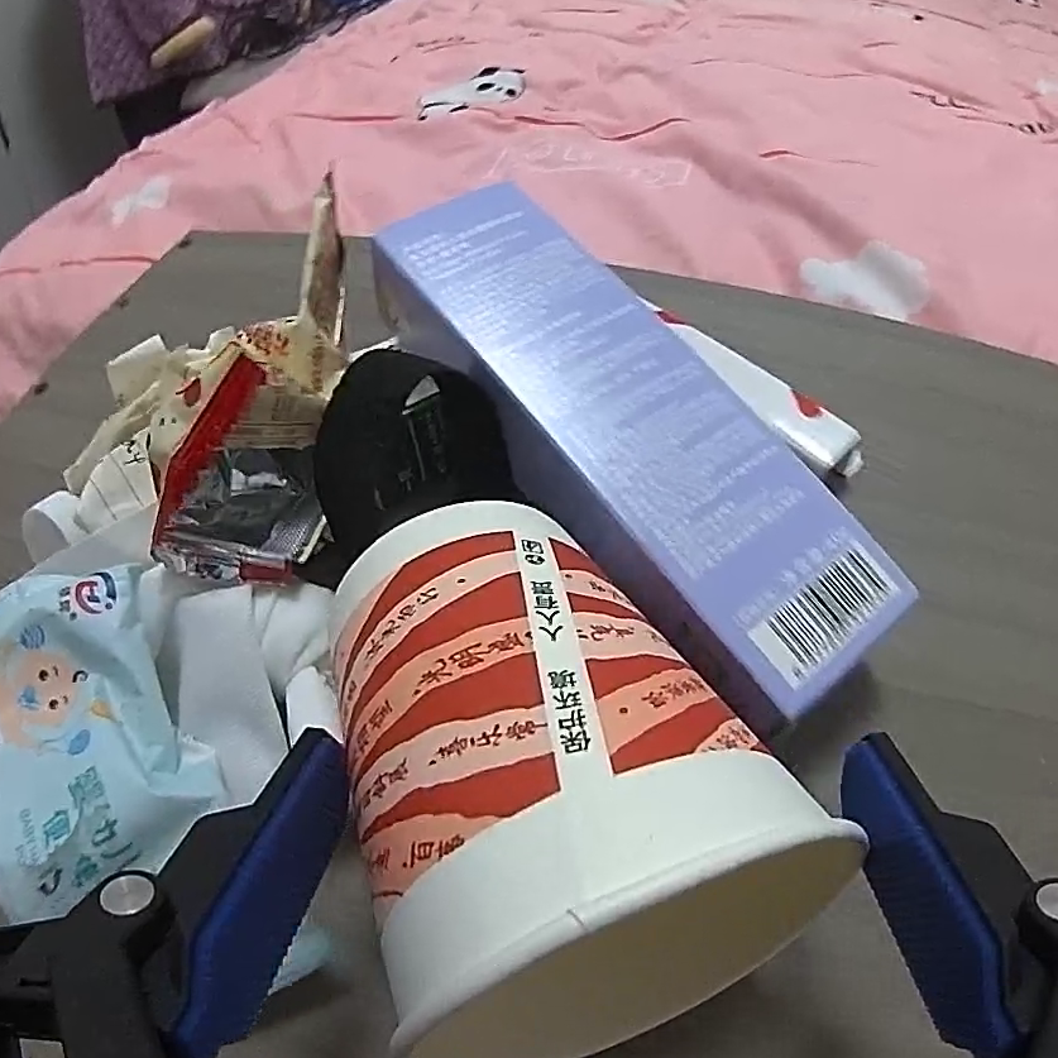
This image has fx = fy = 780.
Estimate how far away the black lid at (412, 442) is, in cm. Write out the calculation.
Real size ≈ 4.1 cm
Endpoints: (313, 485), (496, 406)
Apparent size = sqrt((496 - 313)^2 + (485 - 406)^2) = 199 px
Distance from the camera = focal length * real size / apparent size = 780 * 4.1 / 199 = 16.1 cm
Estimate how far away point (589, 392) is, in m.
0.17
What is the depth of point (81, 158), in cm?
123.1
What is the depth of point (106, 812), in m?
0.12
